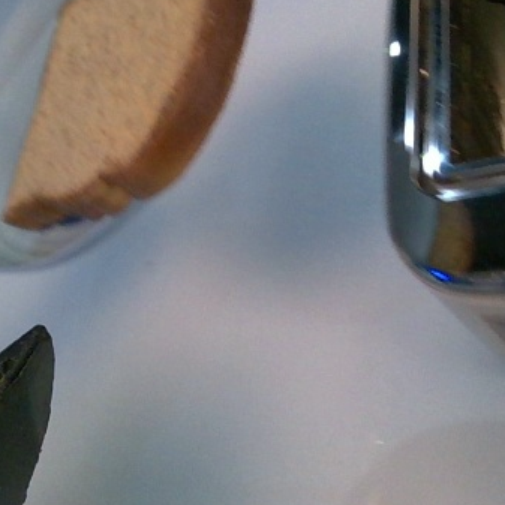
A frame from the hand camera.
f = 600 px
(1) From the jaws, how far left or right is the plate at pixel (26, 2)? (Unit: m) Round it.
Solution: Left: 0.13 m
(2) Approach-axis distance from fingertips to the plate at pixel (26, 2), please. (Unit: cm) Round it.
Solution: 26 cm
